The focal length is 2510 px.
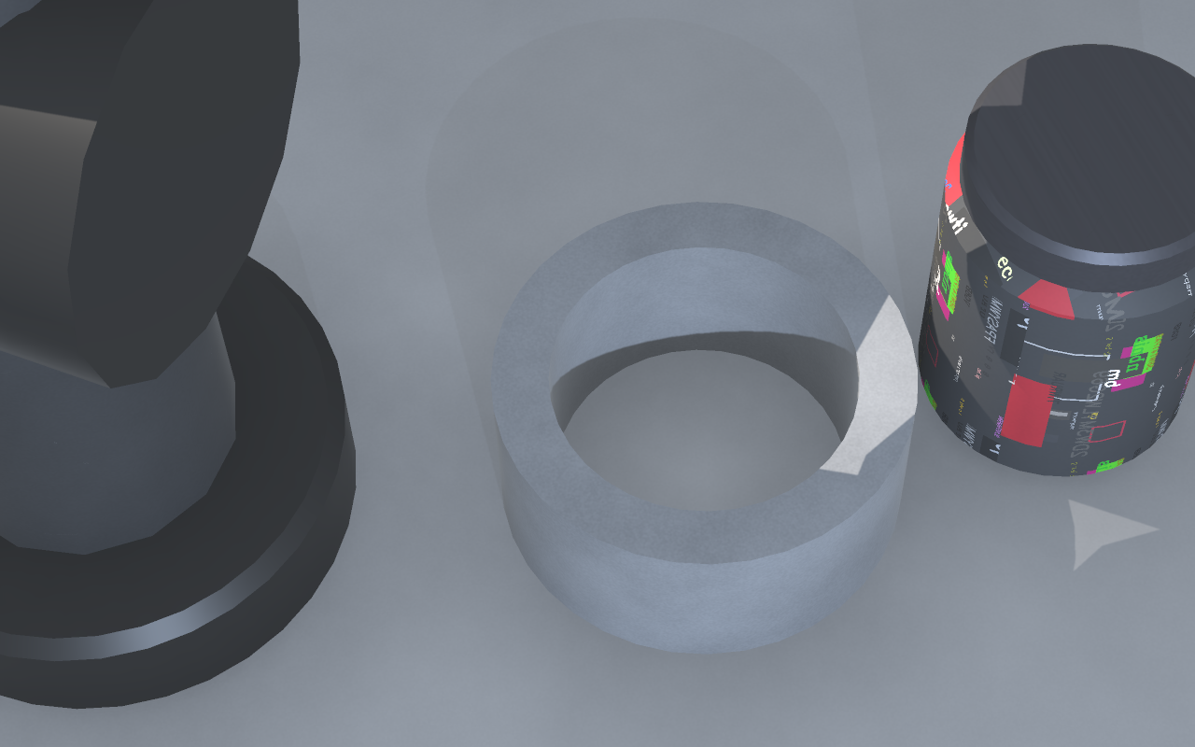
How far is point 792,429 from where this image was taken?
2.169 feet

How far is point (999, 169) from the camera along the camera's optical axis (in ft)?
1.908

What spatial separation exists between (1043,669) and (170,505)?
0.218m

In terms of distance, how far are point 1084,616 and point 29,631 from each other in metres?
0.259

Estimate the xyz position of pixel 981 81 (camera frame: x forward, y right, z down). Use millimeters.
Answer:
(721, 110, -84)

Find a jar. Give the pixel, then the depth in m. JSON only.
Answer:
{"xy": [1066, 262], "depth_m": 0.572}

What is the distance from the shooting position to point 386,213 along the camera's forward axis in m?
0.701

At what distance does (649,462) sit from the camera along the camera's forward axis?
2.154 feet

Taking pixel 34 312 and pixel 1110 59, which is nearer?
pixel 34 312

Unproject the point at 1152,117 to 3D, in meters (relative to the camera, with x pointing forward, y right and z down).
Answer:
(0.589, 0.130, -0.060)

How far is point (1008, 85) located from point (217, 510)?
216 mm

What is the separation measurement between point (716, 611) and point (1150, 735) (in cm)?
11.1

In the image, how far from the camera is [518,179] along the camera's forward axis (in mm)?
706

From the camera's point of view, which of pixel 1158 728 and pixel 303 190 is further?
pixel 303 190

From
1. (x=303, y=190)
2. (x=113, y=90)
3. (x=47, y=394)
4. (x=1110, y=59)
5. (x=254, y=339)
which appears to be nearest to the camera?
(x=113, y=90)

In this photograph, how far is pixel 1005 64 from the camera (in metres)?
0.724

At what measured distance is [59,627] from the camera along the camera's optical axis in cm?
59.5

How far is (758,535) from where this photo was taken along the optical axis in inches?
23.23
